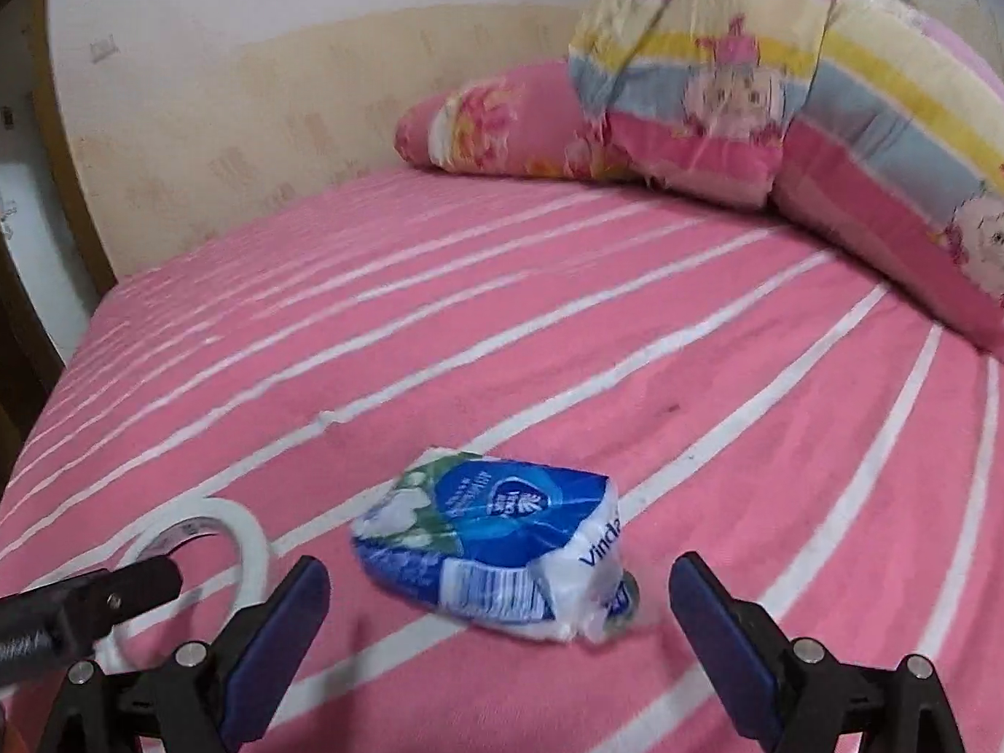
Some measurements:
Grasp planning: width of the crumpled blue-and-white tissue pack at x=491, y=548?
[A] 2.2 inches
[B] 4.2 inches
[C] 1.1 inches

A

Could you figure out which of the roll at x=254, y=548 and the floral pillow at x=491, y=129 is farther away?
[A] the floral pillow
[B] the roll

A

Depth to the crumpled blue-and-white tissue pack at x=491, y=548, please.
[A] 17.4 inches
[B] 5.2 inches
[C] 9.5 inches

B

